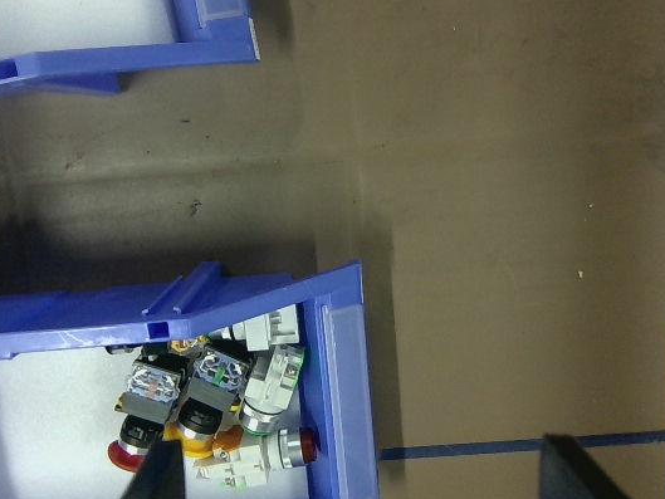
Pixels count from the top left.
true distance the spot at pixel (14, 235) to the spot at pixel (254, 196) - 18 centimetres.
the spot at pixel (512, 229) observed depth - 43 centimetres.
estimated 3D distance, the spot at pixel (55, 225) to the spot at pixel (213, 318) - 19 centimetres.
